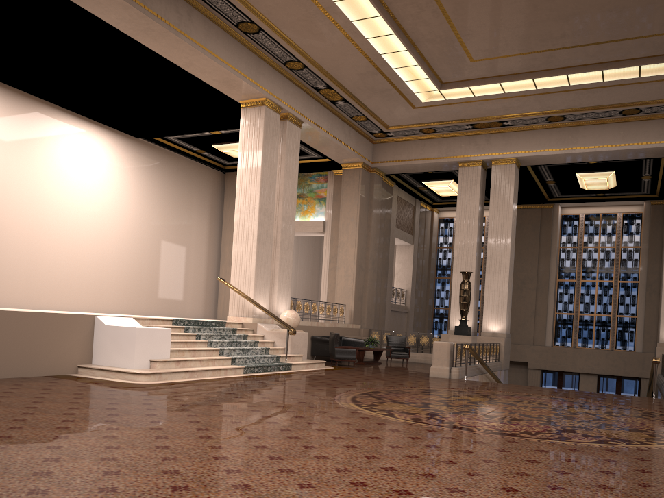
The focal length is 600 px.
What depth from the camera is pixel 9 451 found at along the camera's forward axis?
4.20 metres

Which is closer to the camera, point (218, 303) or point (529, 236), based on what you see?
point (218, 303)

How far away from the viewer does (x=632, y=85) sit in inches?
602

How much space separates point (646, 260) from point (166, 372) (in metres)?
19.5

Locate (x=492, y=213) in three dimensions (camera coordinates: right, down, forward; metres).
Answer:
(4.88, -1.06, 18.62)

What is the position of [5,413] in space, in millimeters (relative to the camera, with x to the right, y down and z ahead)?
(-3151, 1582, 5692)

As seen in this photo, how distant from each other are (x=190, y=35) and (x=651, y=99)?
11.6m

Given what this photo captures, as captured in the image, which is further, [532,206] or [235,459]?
[532,206]

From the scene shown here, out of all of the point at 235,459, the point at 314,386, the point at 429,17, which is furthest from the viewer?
the point at 429,17

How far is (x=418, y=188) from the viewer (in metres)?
23.7

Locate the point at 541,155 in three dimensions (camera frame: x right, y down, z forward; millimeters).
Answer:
(6145, -2699, 18125)

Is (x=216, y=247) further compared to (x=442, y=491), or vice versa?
(x=216, y=247)

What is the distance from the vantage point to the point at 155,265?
63.8 ft

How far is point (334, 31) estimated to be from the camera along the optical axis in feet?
44.6

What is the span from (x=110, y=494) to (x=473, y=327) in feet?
53.4

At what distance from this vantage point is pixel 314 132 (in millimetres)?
17308

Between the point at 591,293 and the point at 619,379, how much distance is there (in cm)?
352

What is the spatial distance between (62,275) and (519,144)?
1355 cm

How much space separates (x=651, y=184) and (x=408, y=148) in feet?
28.4

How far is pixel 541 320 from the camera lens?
78.3 ft

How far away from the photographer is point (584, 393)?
11470 mm

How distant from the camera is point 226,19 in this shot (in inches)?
519

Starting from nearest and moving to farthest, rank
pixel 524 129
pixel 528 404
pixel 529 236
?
pixel 528 404 < pixel 524 129 < pixel 529 236
